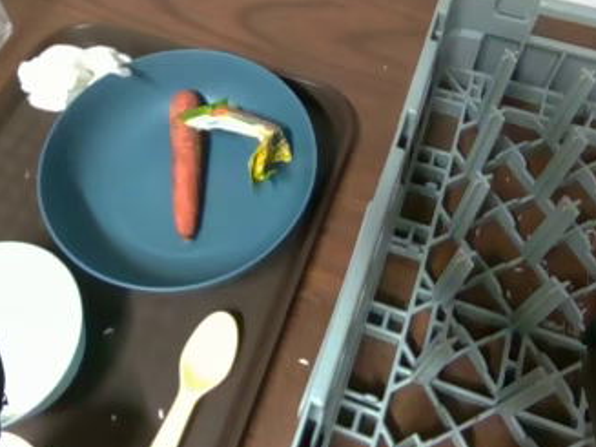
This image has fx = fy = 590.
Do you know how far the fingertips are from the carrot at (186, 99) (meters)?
Around 0.402 m

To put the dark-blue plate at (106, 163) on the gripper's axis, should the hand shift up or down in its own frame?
Down

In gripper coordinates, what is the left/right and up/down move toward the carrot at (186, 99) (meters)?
0.079 m to the left, 0.085 m down

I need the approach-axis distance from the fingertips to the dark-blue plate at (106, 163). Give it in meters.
Around 0.354 m

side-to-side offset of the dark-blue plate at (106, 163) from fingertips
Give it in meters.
0.141 m to the left

